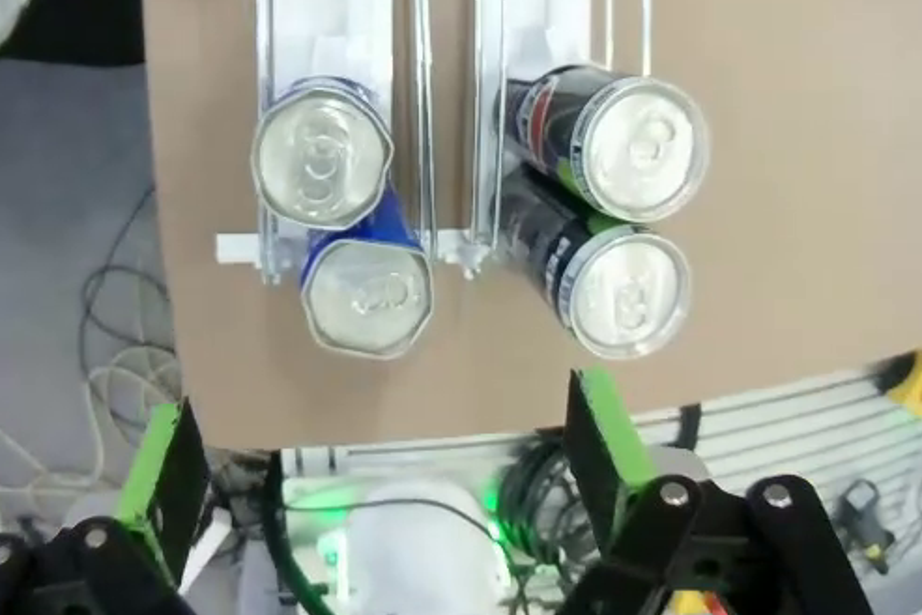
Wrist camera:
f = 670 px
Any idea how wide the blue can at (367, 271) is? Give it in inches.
about 2.0 inches
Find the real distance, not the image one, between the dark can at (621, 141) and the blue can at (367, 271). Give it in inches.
about 4.2 inches
